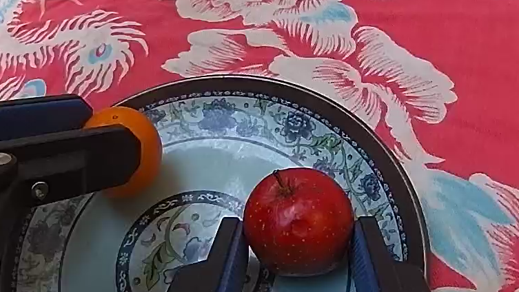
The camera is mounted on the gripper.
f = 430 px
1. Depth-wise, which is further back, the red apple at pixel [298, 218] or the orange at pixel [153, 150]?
orange
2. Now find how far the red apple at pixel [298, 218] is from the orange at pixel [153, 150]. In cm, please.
6.0
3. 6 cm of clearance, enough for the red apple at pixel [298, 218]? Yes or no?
Yes
